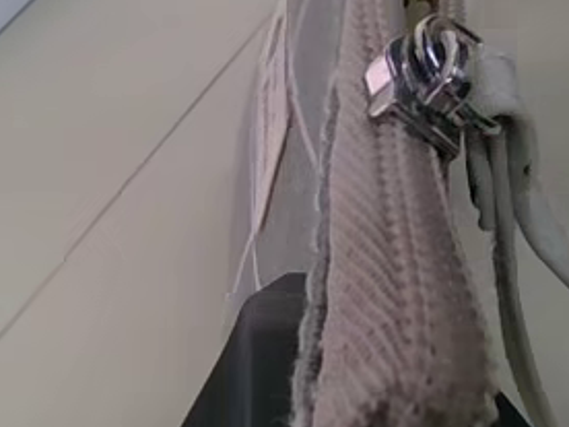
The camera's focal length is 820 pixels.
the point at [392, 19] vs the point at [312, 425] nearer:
the point at [312, 425]
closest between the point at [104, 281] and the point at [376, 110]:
the point at [376, 110]
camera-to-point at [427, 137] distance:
7cm
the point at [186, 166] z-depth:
29cm
